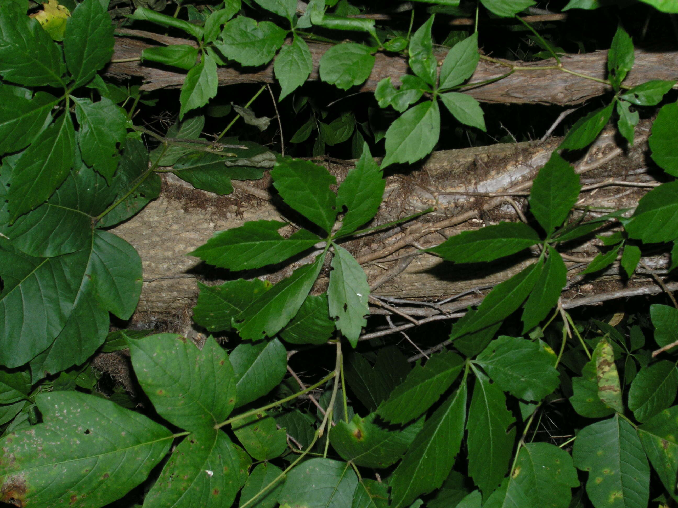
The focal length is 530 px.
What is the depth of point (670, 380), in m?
0.476
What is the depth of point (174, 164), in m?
0.484
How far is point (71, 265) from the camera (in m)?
0.450
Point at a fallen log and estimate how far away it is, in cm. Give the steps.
Location: (393, 248)
Edges: (112, 231), (653, 183)
Apparent span = √((653 − 112)² + (231 − 183)²) = 543 px
Actual span ≈ 48.0 cm
Depth = focal length × actual span ÷ apparent span = 530 × 48.0 ÷ 543 = 46.9 cm
